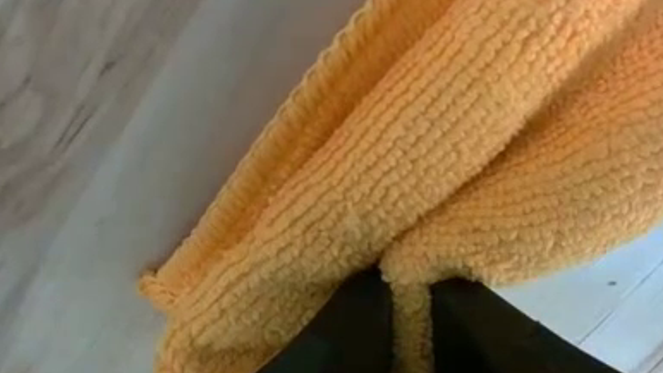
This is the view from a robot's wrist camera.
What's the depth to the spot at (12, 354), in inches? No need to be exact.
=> Around 4 inches.
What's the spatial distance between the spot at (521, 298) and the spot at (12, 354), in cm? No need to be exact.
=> I get 12 centimeters.
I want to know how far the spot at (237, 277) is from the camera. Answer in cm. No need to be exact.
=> Maybe 9 centimeters.
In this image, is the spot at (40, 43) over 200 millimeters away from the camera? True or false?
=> False
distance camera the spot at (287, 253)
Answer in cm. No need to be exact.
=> It's roughly 9 centimeters from the lens.
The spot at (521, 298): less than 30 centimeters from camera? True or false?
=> True
